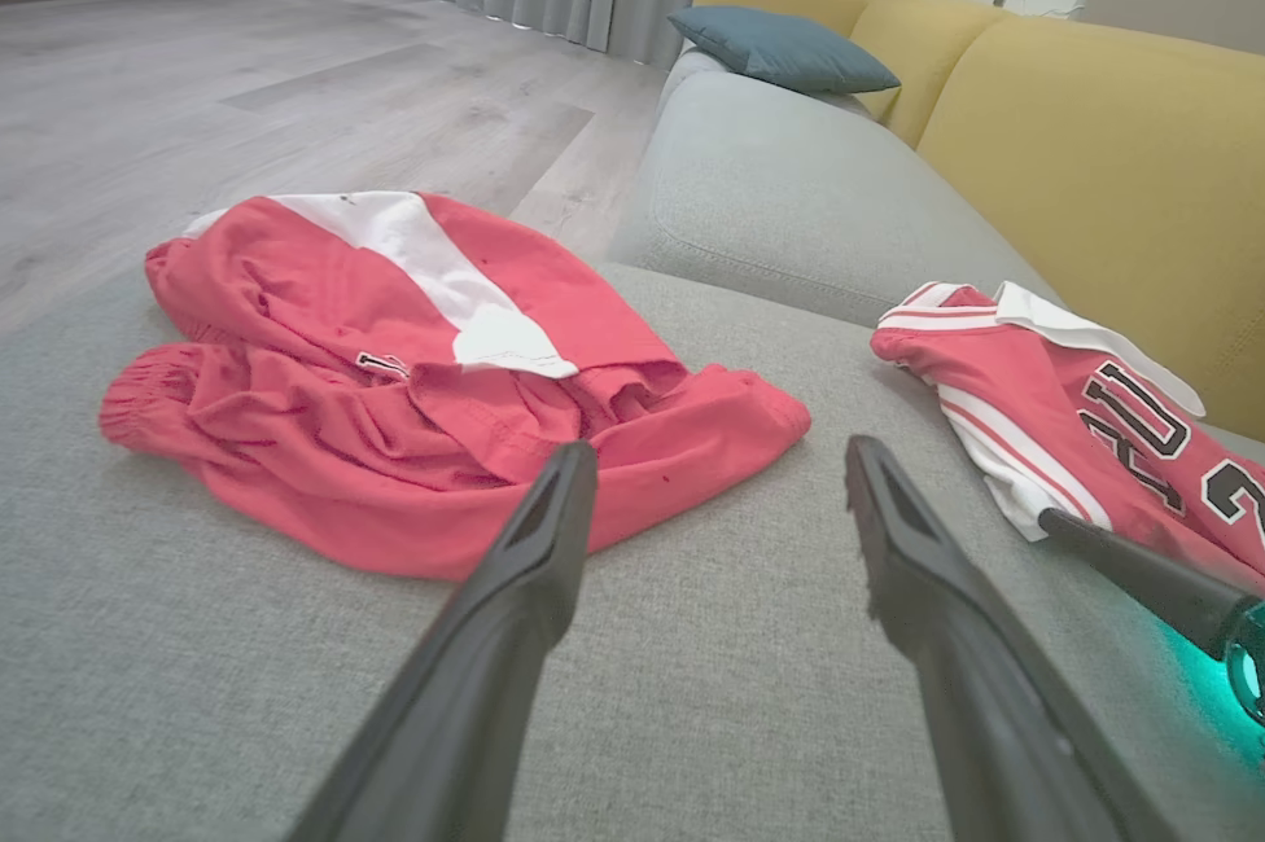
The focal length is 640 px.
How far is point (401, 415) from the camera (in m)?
0.210
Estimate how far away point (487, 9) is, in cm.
326.7
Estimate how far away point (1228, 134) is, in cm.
67.6
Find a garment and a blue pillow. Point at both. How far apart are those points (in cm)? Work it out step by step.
Garment: at (402, 444), depth ~ 20.6 cm
Blue pillow: at (783, 49), depth ~ 154.8 cm
Difference in the image plane ~ 92.6 cm
Depth difference = 154.8 - 20.6 = 134.2 cm
Total distance = sqrt(difference in the image plane**2 + depth difference**2) = sqrt(92.6**2 + 134.2**2) = 163.0 cm
